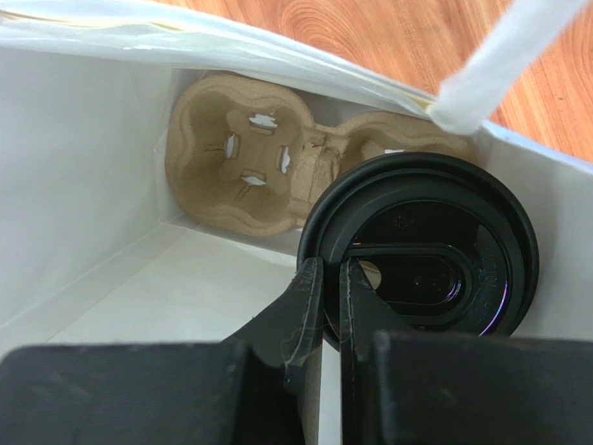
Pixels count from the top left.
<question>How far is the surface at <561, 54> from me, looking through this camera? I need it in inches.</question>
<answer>10.5 inches from the camera.</answer>
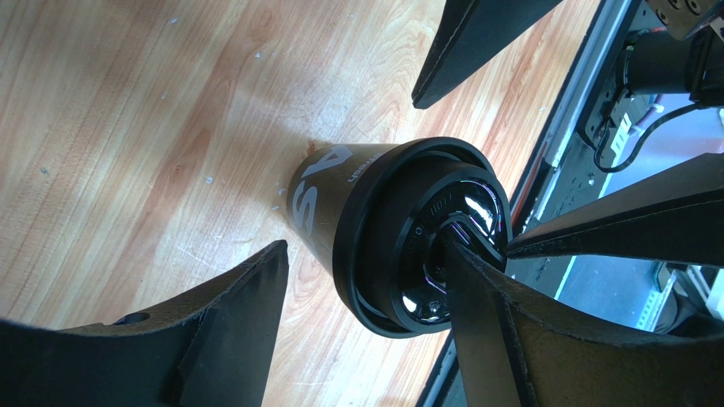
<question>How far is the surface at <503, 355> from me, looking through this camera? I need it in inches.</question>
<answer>3.3 inches from the camera.</answer>
